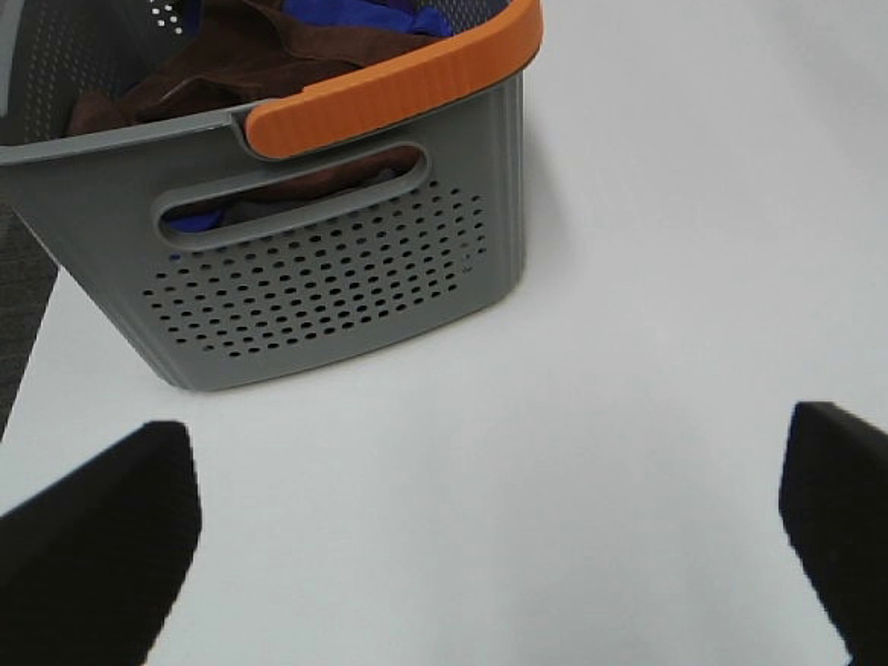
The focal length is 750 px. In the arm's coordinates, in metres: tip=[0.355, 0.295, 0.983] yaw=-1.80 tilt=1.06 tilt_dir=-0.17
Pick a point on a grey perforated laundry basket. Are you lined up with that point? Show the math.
Grey perforated laundry basket: at (320, 286)
Going straight down, the gripper lands: below the image
Offset right in the image ≈ -0.098 m
Offset up in the image ≈ 0.183 m
Image right, in the arm's axes = (cos(yaw), sin(yaw)) = (cos(-1.80), sin(-1.80)) = (-0.227, -0.974)
Image up, in the arm's axes = (-sin(yaw), cos(yaw)) = (0.974, -0.227)
Move = offset right × image right + offset up × image up = -0.098 × (-0.227, -0.974) + 0.183 × (0.974, -0.227) = (0.200, 0.054) m
New position = tip + move = (0.355, 0.295) + (0.200, 0.054) = (0.555, 0.349) m
Length of the move = √(0.200² + 0.054²) = 0.207 m
Lined up (within 0.02 m)? 0.207 ≥ 0.02, so no
